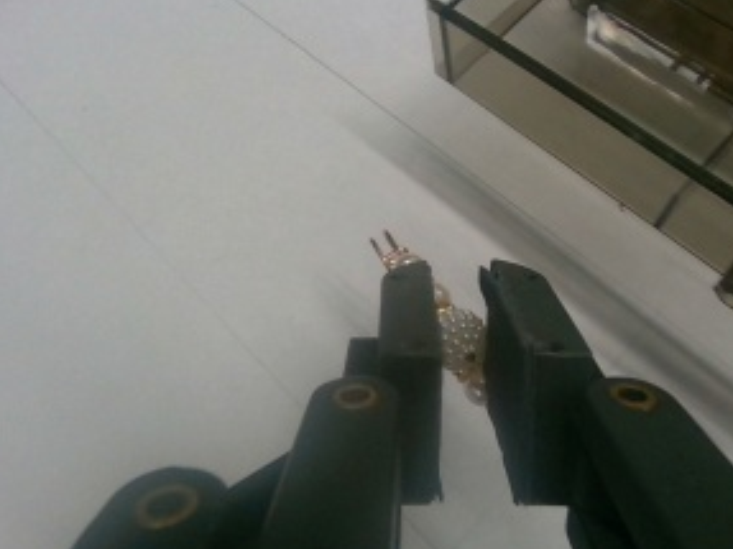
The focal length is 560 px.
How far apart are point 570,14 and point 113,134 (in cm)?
18.0

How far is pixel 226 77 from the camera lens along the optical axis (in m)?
0.220

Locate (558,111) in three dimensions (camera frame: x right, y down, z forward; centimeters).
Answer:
(4.6, -3.9, 13.1)

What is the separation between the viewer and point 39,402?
0.576 ft

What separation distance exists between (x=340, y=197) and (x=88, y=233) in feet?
0.289

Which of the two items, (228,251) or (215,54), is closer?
(228,251)

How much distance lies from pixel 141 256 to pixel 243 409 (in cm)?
6.6

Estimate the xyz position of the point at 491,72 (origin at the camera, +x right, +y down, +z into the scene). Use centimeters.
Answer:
(3.3, -5.2, 14.2)

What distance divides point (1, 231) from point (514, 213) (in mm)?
178

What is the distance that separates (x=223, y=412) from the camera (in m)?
0.166

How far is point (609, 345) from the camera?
0.156 metres

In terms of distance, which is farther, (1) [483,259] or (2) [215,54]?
(2) [215,54]

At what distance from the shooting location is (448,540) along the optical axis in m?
0.143

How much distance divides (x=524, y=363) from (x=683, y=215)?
0.076m

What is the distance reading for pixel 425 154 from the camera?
192mm

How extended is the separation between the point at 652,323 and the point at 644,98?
8.3 centimetres

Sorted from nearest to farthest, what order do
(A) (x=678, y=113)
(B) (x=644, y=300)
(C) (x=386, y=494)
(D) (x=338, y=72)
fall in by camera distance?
(C) (x=386, y=494), (B) (x=644, y=300), (A) (x=678, y=113), (D) (x=338, y=72)

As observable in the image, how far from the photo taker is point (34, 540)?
0.522 feet

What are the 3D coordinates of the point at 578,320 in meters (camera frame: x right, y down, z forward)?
(0.063, 0.014, 0.161)

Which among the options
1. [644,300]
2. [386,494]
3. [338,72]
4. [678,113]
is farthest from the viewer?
[338,72]

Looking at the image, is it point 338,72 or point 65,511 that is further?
point 338,72

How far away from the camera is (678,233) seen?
0.129 meters

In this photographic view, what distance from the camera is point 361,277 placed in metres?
0.177
